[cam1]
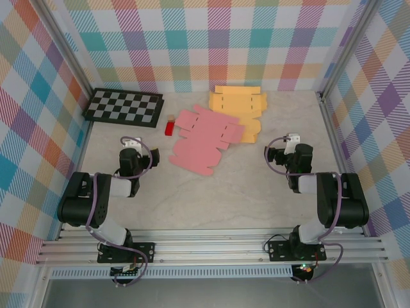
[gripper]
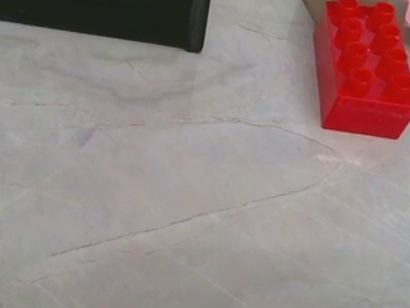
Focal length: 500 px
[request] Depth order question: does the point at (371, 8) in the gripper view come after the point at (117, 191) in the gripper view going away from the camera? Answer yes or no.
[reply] Yes
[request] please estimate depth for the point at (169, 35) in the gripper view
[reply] 22.8 cm
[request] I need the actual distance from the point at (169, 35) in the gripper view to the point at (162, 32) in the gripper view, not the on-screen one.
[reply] 0.4 cm
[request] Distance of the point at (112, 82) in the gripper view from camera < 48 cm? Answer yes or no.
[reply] Yes
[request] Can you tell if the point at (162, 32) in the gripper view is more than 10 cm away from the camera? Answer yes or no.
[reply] Yes
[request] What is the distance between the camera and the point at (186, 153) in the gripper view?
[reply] 19.7 cm
